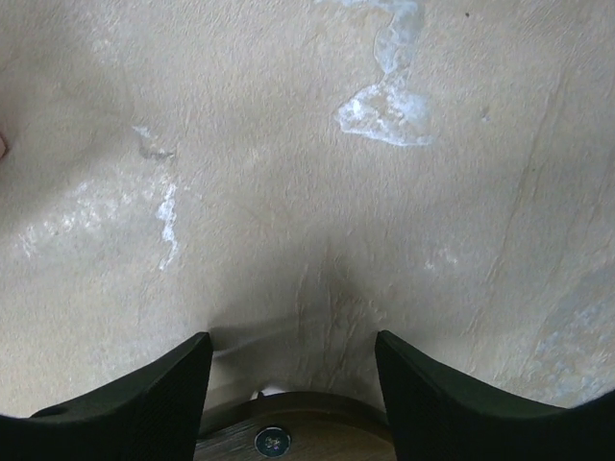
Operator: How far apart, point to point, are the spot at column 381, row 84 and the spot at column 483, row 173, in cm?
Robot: 4.6
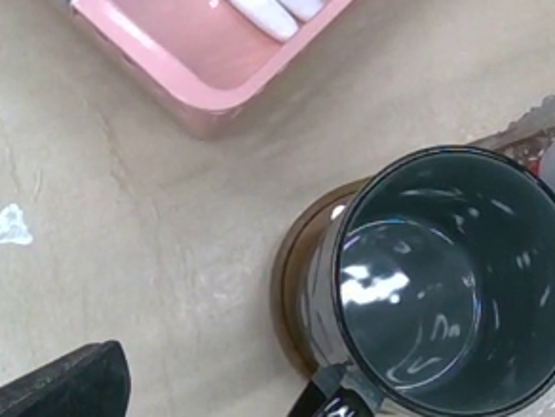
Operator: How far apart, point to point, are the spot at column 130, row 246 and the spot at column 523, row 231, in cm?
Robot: 16.7
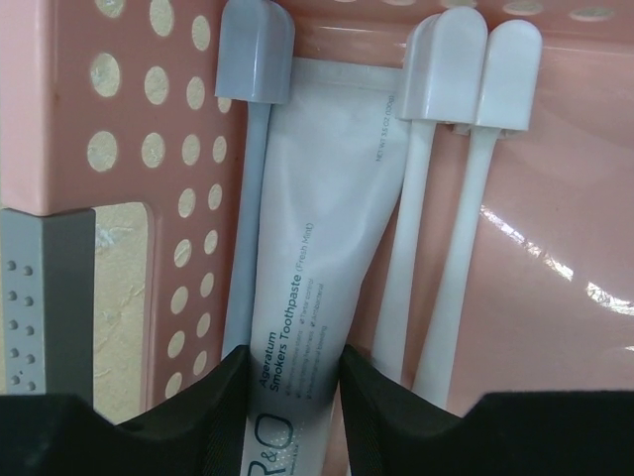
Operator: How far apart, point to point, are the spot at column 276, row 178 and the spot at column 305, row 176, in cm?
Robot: 0.9
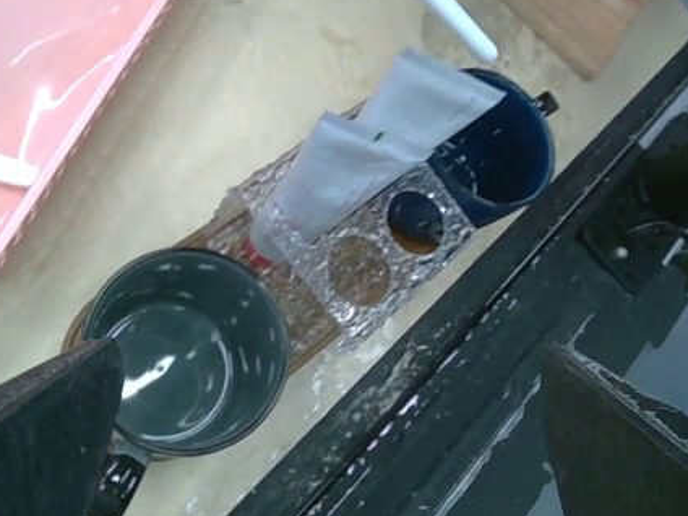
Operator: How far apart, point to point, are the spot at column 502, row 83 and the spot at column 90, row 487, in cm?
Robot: 35.6
